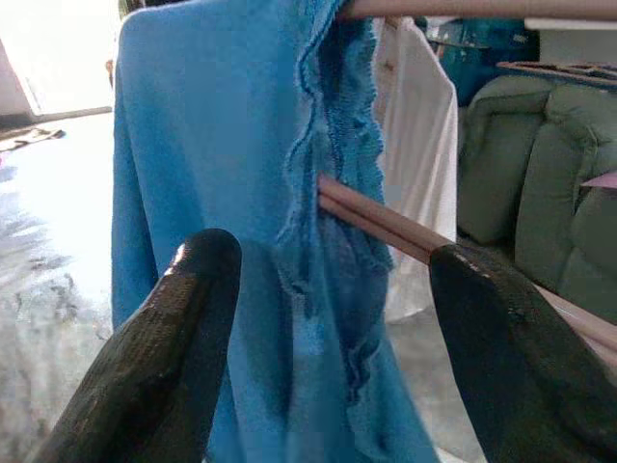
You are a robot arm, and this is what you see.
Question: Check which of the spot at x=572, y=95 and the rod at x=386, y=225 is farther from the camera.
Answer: The spot at x=572, y=95

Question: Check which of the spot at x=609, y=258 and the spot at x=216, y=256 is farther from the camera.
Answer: The spot at x=609, y=258

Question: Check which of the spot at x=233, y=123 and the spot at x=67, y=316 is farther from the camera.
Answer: The spot at x=67, y=316

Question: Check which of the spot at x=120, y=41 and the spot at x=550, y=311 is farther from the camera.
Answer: The spot at x=120, y=41

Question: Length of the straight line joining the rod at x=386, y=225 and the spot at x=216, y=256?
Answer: 45 mm

